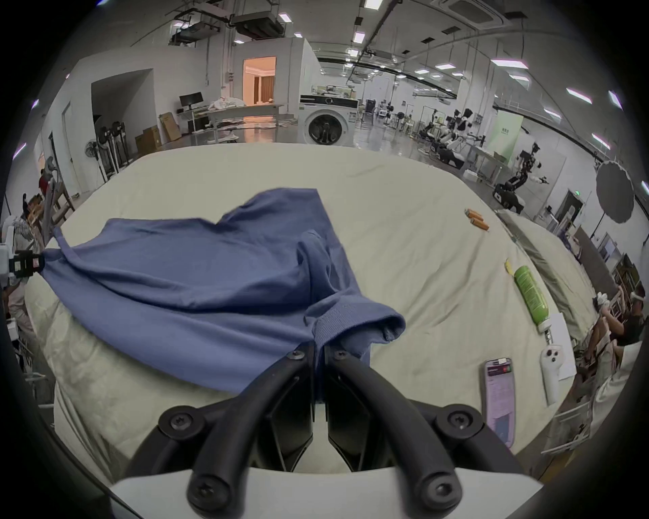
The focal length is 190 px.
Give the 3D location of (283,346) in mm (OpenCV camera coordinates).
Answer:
(-33, 69, 140)

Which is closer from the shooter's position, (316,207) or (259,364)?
(259,364)

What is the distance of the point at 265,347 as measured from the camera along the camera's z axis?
13.9cm

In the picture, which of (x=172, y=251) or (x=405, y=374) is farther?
(x=172, y=251)

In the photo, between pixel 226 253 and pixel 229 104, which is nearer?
pixel 226 253

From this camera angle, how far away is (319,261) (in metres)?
0.174

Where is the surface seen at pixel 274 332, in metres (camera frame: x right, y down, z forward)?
(-0.041, 0.060, 0.147)

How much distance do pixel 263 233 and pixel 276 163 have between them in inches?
15.89

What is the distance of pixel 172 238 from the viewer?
30.3 centimetres

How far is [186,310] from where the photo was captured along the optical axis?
195mm

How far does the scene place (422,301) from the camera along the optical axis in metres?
0.281

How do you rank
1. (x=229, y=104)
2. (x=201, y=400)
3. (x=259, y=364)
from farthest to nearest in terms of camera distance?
(x=229, y=104), (x=201, y=400), (x=259, y=364)

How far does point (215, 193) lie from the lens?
17.10 inches

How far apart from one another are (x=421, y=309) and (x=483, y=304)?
0.525 ft

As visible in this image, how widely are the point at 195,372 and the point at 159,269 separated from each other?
0.220 m

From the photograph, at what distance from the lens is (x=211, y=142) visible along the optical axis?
2359mm

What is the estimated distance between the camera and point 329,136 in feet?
5.914

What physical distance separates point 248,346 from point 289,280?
0.220 feet

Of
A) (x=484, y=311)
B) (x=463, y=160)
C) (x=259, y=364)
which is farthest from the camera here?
(x=463, y=160)

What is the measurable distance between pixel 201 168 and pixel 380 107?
26.236 feet

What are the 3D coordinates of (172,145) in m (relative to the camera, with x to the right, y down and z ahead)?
(-3.672, -2.751, 3.101)

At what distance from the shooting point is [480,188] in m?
2.913
